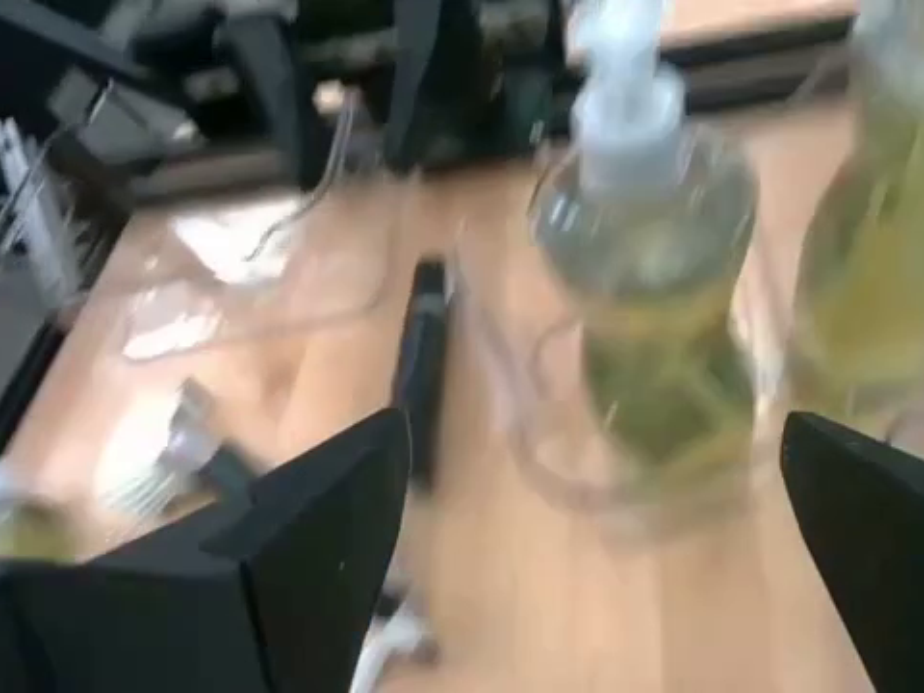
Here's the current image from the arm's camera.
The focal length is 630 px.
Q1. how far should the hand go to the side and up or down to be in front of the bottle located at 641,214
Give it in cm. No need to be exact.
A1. Aiming the tool tip at the bottle located at 641,214 without moving forward requires 2 cm right and 3 cm up.

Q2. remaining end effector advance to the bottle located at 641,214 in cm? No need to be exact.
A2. The approach depth from the fingertips to the bottle located at 641,214 is about 9 cm.

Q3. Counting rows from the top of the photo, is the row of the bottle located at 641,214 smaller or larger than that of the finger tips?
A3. The row number is smaller for the bottle located at 641,214.

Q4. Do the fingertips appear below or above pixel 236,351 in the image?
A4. In the image, the fingertips are below pixel 236,351.

